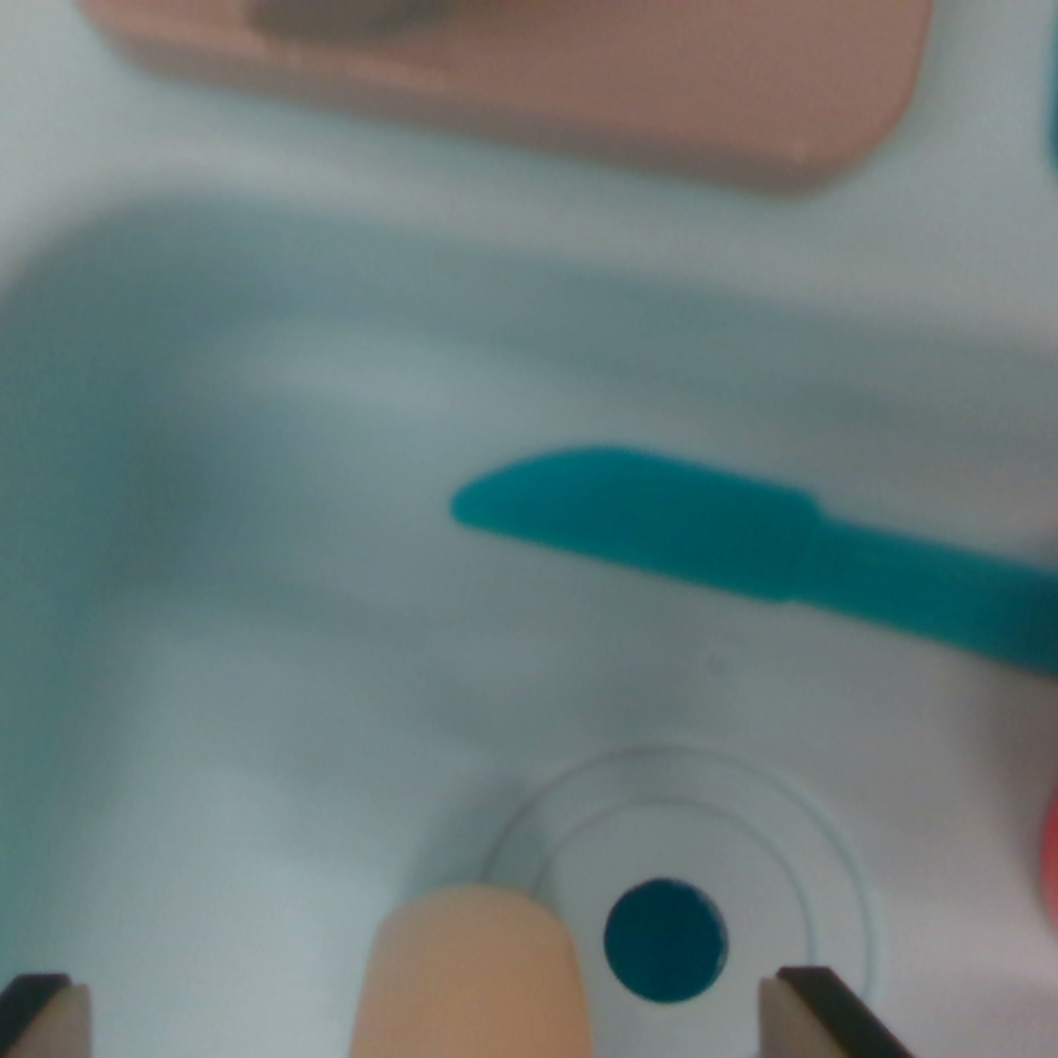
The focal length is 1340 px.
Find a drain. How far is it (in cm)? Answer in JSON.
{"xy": [664, 935], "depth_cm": 20.4}
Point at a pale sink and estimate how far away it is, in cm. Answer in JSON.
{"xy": [155, 728], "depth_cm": 20.6}
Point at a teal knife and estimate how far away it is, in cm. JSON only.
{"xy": [662, 527], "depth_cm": 20.3}
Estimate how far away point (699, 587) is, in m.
0.203
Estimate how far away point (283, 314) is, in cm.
18.8
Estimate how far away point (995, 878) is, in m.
0.201
